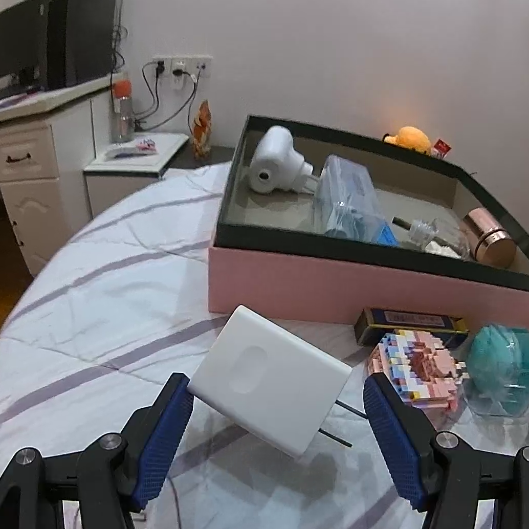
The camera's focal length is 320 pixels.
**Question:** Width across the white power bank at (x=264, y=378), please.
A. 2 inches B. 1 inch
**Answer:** A.

